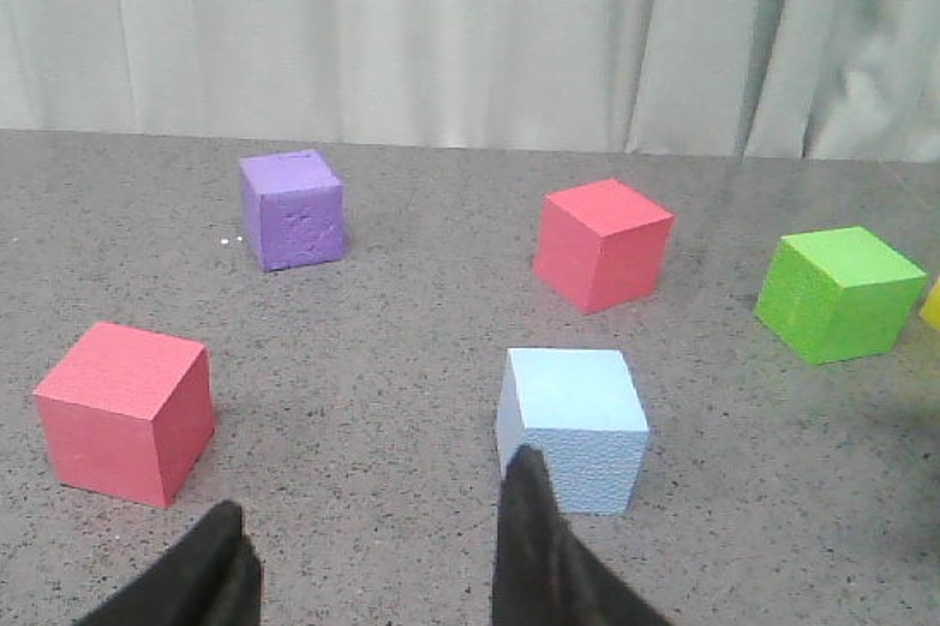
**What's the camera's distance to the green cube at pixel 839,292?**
Approx. 19.6 inches

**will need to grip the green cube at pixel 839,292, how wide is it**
Approx. 3.4 inches

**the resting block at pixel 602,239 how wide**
Approx. 3.3 inches

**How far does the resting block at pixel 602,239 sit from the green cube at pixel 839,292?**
Approx. 5.5 inches

